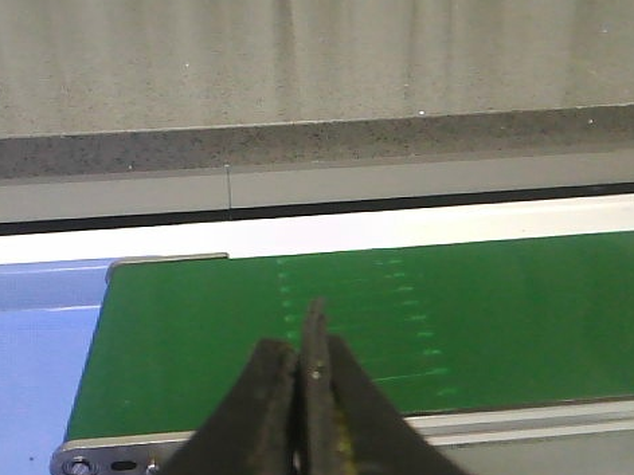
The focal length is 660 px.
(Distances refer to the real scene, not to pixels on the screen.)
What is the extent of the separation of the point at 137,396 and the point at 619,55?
2.101 ft

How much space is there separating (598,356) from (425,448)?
1.015ft

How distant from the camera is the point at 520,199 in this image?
2.132ft

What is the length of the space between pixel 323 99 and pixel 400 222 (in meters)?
0.14

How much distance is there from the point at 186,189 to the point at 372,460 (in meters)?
0.55

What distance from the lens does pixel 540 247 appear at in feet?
1.46

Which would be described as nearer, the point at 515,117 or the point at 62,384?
the point at 62,384

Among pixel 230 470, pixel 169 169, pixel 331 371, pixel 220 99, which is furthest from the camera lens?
pixel 220 99

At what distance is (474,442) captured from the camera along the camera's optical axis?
33.7cm

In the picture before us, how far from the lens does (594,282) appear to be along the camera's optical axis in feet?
1.34

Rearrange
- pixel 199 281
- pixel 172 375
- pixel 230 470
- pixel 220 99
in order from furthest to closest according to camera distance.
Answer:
pixel 220 99
pixel 199 281
pixel 172 375
pixel 230 470

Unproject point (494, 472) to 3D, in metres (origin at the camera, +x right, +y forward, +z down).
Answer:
(0.100, 0.379, 0.133)

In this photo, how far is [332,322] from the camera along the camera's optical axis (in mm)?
383

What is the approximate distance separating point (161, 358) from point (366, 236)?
0.27m

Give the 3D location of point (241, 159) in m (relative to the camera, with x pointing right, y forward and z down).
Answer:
(-0.068, 0.585, -0.070)

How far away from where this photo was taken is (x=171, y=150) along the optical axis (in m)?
0.57

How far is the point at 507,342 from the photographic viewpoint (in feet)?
1.19

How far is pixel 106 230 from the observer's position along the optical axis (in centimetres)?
60.4

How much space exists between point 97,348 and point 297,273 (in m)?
0.13

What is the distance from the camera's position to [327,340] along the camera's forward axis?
0.365 feet

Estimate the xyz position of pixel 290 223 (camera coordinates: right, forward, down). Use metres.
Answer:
(-0.024, 0.609, -0.013)

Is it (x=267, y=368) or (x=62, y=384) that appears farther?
(x=62, y=384)

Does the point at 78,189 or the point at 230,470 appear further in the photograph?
the point at 78,189
